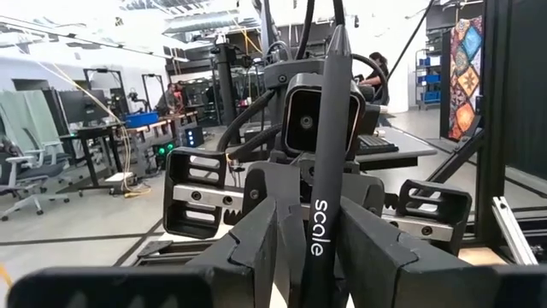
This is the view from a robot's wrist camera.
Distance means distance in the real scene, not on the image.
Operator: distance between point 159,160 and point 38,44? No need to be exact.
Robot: Around 261 cm, point to point.
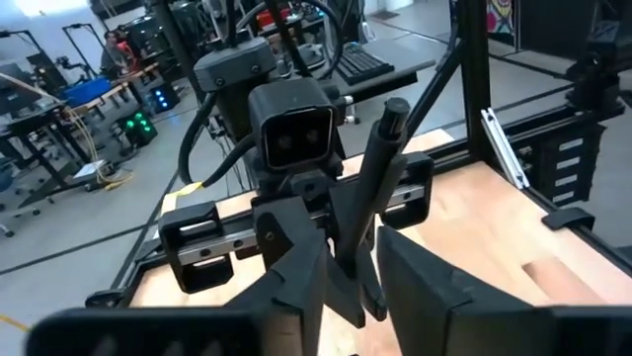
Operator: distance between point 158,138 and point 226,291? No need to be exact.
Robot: Around 475 cm, point to point.
